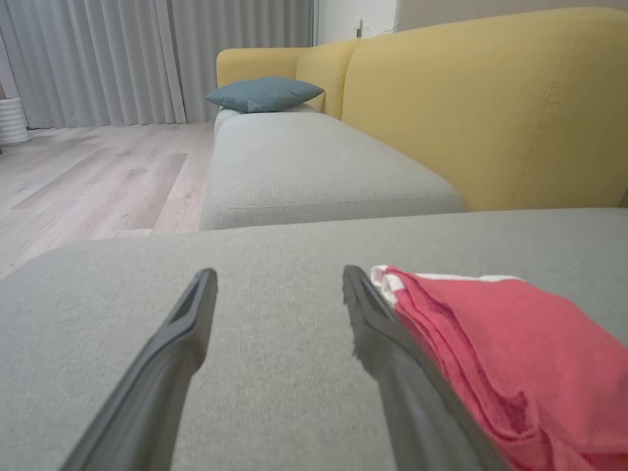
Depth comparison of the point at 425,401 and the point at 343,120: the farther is the point at 343,120.
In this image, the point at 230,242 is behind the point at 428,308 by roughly 20 cm.
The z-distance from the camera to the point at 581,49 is 57 cm.
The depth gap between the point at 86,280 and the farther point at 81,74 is 268 cm.
